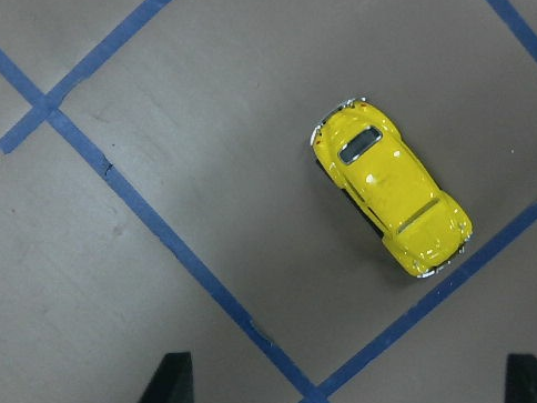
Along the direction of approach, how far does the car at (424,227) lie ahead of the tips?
Still 0.127 metres.
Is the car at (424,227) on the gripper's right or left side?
Right, judging by the image.
